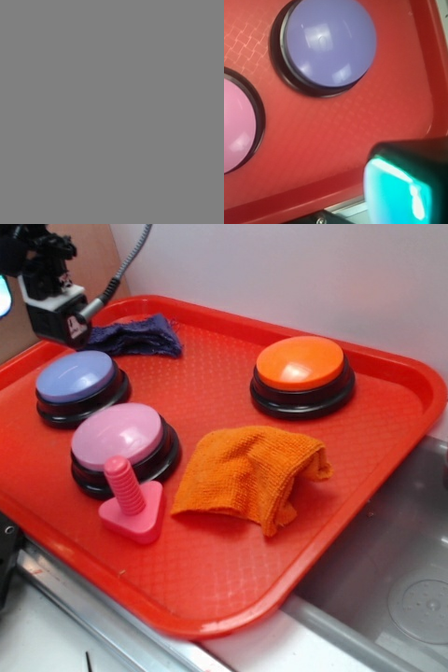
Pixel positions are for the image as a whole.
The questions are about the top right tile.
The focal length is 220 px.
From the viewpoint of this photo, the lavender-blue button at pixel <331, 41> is 16.0cm away.
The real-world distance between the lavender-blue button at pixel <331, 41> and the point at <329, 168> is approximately 11.2cm.
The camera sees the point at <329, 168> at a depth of 20.4cm.
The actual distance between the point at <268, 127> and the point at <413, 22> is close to 17.5cm.
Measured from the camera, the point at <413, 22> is 23.0cm away.
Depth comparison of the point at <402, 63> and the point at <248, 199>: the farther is the point at <402, 63>.
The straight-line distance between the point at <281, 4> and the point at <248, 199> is 16.7cm.
